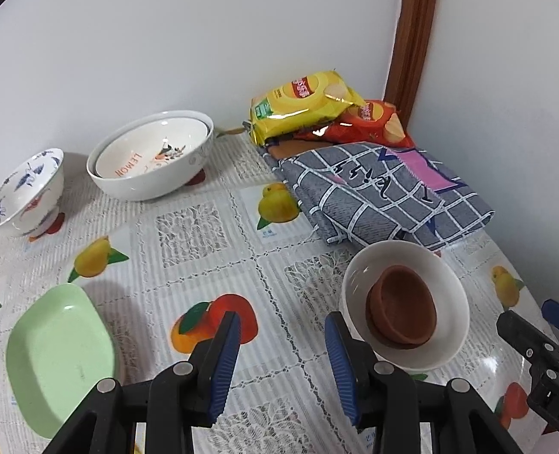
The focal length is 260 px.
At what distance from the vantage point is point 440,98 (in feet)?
1.493

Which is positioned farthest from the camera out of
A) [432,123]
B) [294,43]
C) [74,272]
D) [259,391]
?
[432,123]

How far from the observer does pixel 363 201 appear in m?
0.262

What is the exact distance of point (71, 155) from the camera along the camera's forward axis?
364mm

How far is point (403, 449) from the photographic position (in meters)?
0.040

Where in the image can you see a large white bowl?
[149, 169]

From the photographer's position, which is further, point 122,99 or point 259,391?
point 122,99

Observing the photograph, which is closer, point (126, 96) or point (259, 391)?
point (259, 391)

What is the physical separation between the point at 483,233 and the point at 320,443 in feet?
1.215

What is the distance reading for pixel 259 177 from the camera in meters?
0.377

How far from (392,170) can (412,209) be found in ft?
0.231

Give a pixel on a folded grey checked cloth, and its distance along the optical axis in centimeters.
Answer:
(381, 194), 32.0 centimeters

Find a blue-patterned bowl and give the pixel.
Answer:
(25, 194)

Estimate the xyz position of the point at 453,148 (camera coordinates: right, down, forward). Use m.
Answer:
(0.379, -0.183, 0.471)

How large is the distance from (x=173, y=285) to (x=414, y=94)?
2.060 ft

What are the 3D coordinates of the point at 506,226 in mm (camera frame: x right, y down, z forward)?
(457, -15, 387)

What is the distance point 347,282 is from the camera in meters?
0.201

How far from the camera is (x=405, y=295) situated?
0.215 meters

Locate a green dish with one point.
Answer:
(59, 349)

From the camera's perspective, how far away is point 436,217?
31.0cm

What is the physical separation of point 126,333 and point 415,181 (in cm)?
40.1
